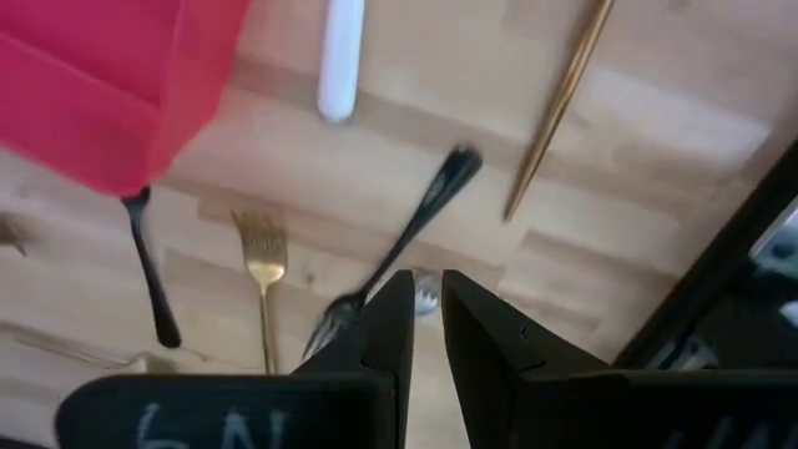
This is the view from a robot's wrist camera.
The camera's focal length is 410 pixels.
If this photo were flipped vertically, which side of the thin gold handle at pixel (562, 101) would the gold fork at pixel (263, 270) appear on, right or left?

left

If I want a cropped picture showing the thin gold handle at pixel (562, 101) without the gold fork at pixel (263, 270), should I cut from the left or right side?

left

